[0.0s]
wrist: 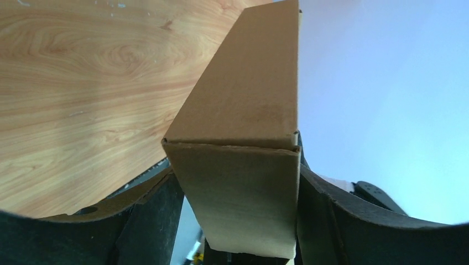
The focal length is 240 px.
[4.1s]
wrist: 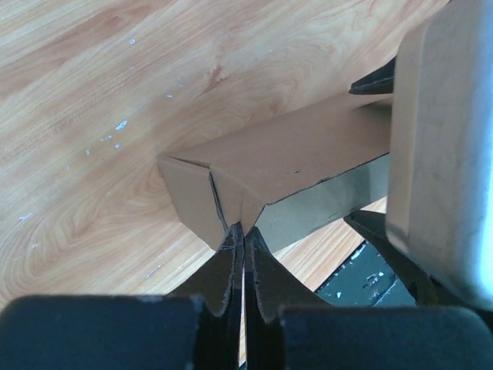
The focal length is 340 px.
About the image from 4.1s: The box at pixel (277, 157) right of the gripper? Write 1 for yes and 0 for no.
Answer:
1
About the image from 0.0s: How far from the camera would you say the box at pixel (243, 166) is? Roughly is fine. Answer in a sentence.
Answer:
From the look of it, the box at pixel (243, 166) is 89 mm from the camera.
